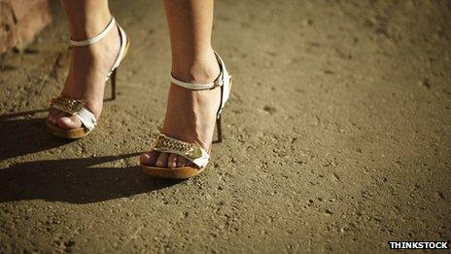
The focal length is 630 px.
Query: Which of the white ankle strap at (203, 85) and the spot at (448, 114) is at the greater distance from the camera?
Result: spot at (448, 114)
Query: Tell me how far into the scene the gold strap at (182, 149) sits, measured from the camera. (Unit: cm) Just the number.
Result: 88.2
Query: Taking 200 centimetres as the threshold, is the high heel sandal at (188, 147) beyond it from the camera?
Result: No.
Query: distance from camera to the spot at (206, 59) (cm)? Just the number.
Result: 88.2
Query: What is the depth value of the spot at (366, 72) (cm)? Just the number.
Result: 113.7
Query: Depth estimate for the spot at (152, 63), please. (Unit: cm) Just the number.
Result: 115.7
